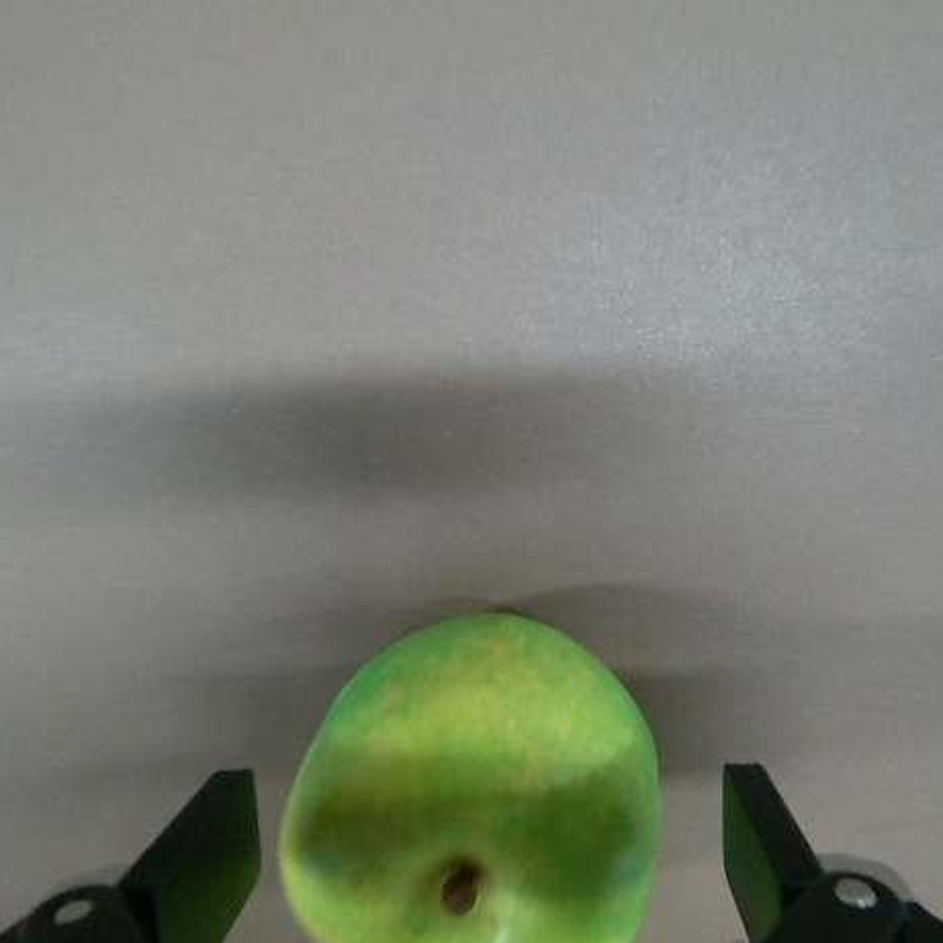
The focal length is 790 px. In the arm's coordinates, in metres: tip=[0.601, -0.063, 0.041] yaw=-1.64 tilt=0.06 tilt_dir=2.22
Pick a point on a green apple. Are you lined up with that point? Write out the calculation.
Green apple: at (471, 837)
Where the gripper would land: (490, 782)
Gap right in the image: about -0.001 m
Gap up in the image: about 0.001 m
Image right, in the arm's axes = (cos(yaw), sin(yaw)) = (cos(-1.64), sin(-1.64)) = (-0.069, -0.998)
Image up, in the arm's axes = (-sin(yaw), cos(yaw)) = (0.998, -0.069)
Move = gap right * image right + gap up * image up = -0.001 * (-0.069, -0.998) + 0.001 * (0.998, -0.069) = (0.001, 0.001) m
Target = tip + move = (0.601, -0.063) + (0.001, 0.001) = (0.602, -0.062) m
Length of the move = sqrt(0.001^2 + 0.001^2) = 0.001 m
Lined up (within 0.02 m)? 0.001 < 0.02, so yes
